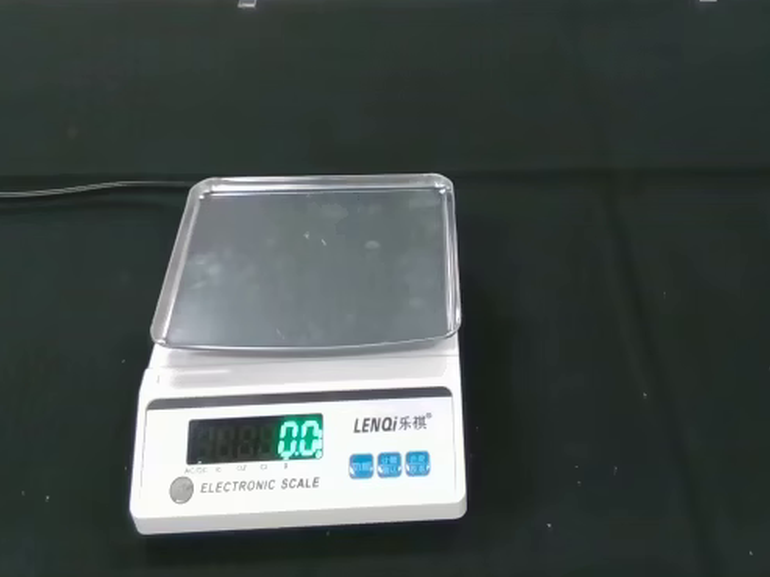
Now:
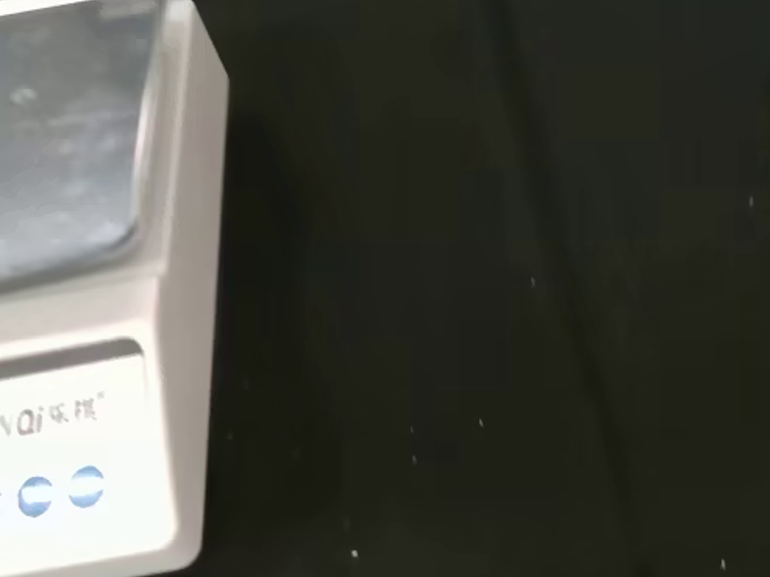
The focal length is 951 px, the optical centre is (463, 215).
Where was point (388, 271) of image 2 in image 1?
[557, 376]
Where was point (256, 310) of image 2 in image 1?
[480, 387]
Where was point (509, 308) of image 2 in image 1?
[630, 407]
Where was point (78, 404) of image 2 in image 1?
[416, 418]
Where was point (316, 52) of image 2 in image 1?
[502, 236]
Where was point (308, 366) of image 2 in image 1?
[514, 423]
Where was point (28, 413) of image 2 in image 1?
[389, 419]
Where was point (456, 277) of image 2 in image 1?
[598, 385]
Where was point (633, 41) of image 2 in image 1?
[701, 260]
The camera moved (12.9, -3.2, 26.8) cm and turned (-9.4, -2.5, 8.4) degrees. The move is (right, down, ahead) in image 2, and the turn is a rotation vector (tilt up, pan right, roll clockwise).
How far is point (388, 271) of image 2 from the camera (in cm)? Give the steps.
Match in image 1: (557, 376)
Lens distortion: small
Without the rotation = (557, 376) rotated by (9.4, 2.5, -8.4) degrees = (609, 201)
Disparity in x = 609 - 388 = 221 px
Pixels from centre = 609 - 463 = 146 px
Depth = (focal length * move right - pixels from centre * move ahead) / disparity = (951 * 12.9 - 146 * 26.8) / 221 = (12267.9 - 3912.8) / 221 = 8355.1 / 221 = 37.8 cm
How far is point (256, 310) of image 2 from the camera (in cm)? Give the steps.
Match in image 1: (480, 387)
Lens distortion: small
Without the rotation = (480, 387) rotated by (9.4, 2.5, -8.4) degrees = (534, 223)
Disparity in x = 534 - 256 = 278 px
Pixels from centre = 534 - 463 = 71 px
Depth = (focal length * move right - pixels from centre * move ahead) / disparity = (951 * 12.9 - 71 * 26.8) / 278 = (12267.9 - 1902.8) / 278 = 10365.1 / 278 = 37.3 cm
